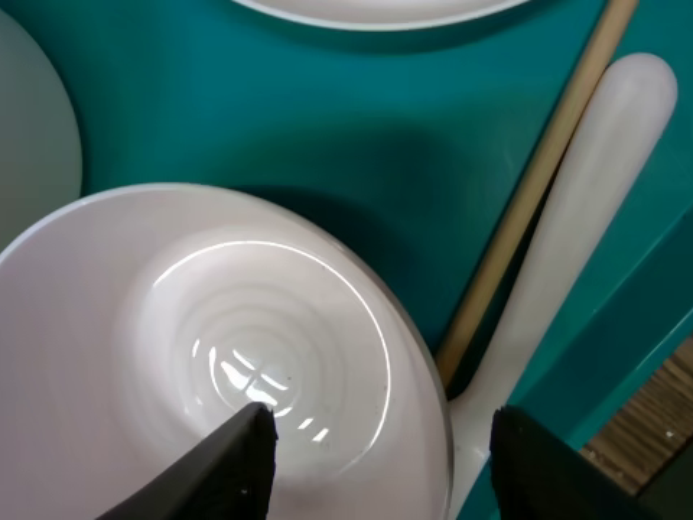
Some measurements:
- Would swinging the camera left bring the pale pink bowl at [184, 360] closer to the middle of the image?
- Yes.
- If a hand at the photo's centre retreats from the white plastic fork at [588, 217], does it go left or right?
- Left.
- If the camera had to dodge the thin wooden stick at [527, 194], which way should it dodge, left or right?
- Left.
